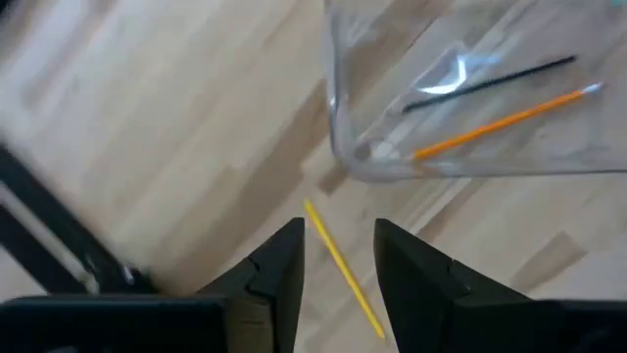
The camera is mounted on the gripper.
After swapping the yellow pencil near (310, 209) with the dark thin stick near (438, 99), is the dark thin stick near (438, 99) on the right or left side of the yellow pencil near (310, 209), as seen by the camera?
left
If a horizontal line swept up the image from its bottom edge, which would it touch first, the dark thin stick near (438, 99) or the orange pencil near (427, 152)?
the orange pencil
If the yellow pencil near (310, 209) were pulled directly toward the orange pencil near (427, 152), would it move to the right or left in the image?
right
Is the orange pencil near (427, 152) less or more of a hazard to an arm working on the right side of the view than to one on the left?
more
